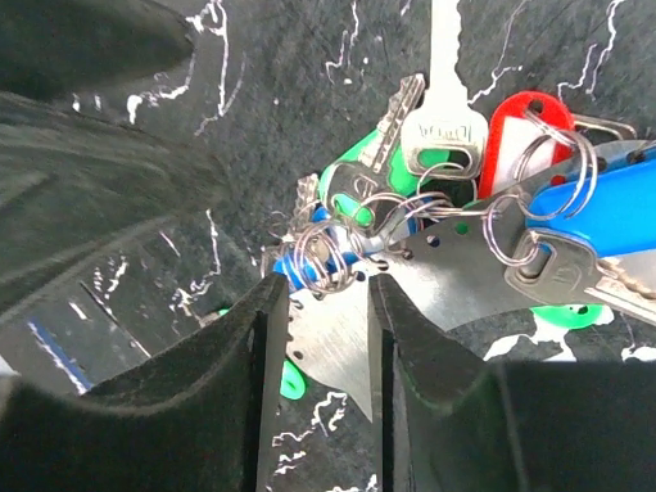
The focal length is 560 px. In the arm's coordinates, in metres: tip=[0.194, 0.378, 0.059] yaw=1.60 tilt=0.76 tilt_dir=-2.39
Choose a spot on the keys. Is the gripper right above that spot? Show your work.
Keys: pixel (629, 199)
Spot straight below the gripper: (384, 244)
Offset right in the image ≈ 0.068 m
Offset up in the image ≈ 0.028 m
Image right, in the arm's axes = (cos(yaw), sin(yaw)) = (cos(1.60), sin(1.60)) = (-0.029, 1.000)
Image up, in the arm's axes = (-sin(yaw), cos(yaw)) = (-1.000, -0.029)
Move = offset right × image right + offset up × image up = 0.068 × (-0.029, 1.000) + 0.028 × (-1.000, -0.029) = (-0.030, 0.067) m
Goal = tip + move = (0.194, 0.378) + (-0.030, 0.067) = (0.164, 0.445) m
Length of the move = √((-0.030)² + 0.067²) = 0.073 m
Lined up (within 0.02 m)? 0.073 ≥ 0.02, so no
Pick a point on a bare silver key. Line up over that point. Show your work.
Bare silver key: pixel (444, 85)
Spot straight below the gripper: (384, 244)
Offset right in the image ≈ 0.016 m
Offset up in the image ≈ 0.051 m
Image right, in the arm's axes = (cos(yaw), sin(yaw)) = (cos(1.60), sin(1.60)) = (-0.029, 1.000)
Image up, in the arm's axes = (-sin(yaw), cos(yaw)) = (-1.000, -0.029)
Move = offset right × image right + offset up × image up = 0.016 × (-0.029, 1.000) + 0.051 × (-1.000, -0.029) = (-0.051, 0.015) m
Goal = tip + move = (0.194, 0.378) + (-0.051, 0.015) = (0.143, 0.393) m
Length of the move = √((-0.051)² + 0.015²) = 0.053 m
Lined up already (within 0.02 m)? 0.053 ≥ 0.02, so no
